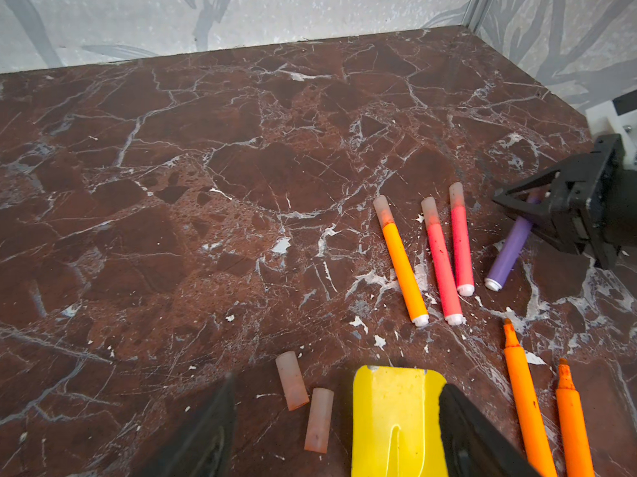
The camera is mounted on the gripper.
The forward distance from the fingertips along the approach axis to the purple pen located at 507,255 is 0.175 metres.
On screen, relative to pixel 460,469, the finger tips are higher.
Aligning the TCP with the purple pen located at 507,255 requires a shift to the right.
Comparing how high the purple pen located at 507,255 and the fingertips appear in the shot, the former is higher.
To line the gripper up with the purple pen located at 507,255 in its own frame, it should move 0.167 metres to the right and 0.047 metres down.
